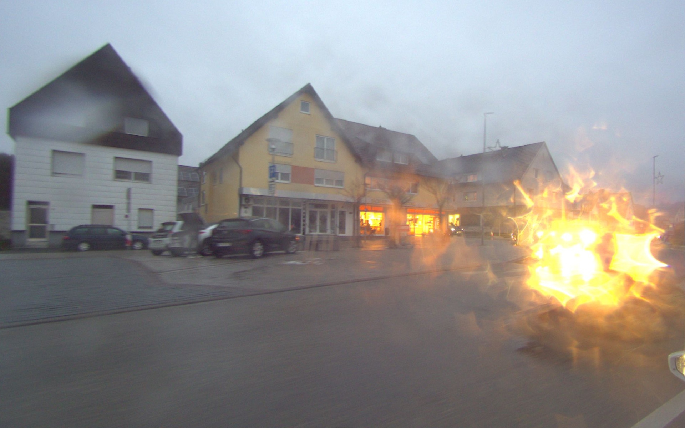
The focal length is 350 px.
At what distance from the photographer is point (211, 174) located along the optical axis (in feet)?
108

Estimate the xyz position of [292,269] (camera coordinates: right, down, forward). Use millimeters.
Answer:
(-1352, 1309, 9046)

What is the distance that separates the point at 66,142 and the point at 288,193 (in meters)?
14.3

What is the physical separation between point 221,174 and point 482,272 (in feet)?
84.1

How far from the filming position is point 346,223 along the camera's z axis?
31.8m

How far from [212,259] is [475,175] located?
46844mm

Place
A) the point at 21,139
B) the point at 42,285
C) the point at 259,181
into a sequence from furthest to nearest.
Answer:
the point at 259,181
the point at 21,139
the point at 42,285

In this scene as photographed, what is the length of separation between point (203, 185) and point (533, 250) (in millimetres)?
29296

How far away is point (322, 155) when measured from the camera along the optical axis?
3061 cm

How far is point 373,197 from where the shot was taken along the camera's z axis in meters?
31.9

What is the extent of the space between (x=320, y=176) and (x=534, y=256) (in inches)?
774

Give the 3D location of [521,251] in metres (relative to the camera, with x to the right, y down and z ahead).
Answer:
(7.39, 1.41, 14.74)

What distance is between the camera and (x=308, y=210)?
30386 millimetres

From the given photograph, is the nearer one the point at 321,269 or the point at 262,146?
the point at 321,269

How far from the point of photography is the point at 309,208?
30553 millimetres

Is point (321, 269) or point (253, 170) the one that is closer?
point (321, 269)

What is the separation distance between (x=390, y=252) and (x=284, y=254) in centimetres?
428

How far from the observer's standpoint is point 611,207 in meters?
62.9

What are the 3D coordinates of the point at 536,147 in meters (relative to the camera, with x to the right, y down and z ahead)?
(25.99, -8.97, 47.71)

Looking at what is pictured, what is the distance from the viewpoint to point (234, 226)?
11834 millimetres

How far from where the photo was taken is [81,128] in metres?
21.8

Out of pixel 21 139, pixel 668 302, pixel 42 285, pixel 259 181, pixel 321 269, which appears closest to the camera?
pixel 668 302

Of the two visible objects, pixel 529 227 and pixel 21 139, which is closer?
pixel 21 139
